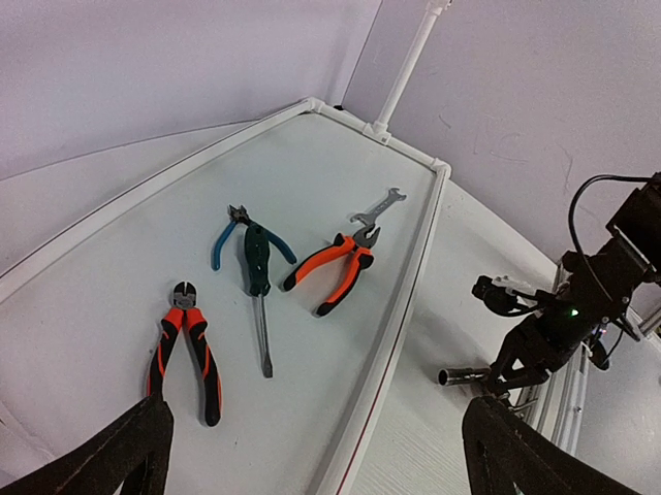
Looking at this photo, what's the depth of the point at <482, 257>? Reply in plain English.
It's 61.6 cm away.
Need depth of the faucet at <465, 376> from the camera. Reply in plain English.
37.8 cm, roughly.
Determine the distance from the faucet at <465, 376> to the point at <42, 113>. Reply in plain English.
Around 69.5 cm, point to point.
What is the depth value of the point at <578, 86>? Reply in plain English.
Looks like 57.8 cm.
